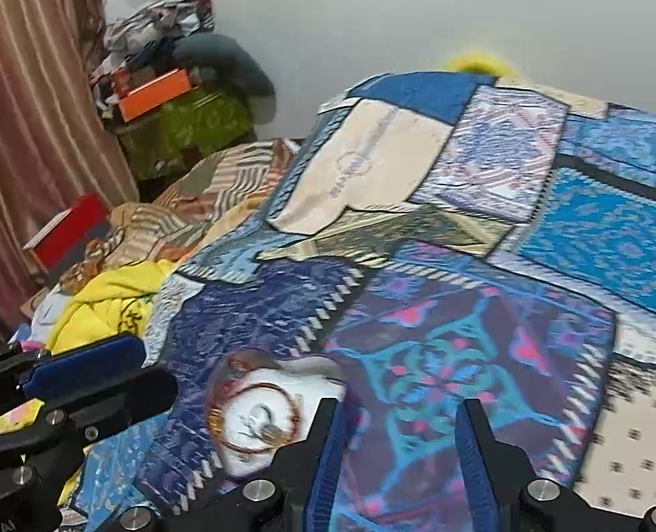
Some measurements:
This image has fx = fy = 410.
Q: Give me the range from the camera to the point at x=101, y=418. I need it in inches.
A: 4.7 in or so.
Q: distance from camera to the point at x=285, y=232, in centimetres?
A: That's 55.1 cm.
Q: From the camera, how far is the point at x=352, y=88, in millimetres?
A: 725 mm or so.
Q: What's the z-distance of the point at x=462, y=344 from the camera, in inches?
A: That's 10.5 in.
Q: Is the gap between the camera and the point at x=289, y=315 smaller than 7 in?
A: No.
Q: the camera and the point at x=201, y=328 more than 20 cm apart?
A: Yes.
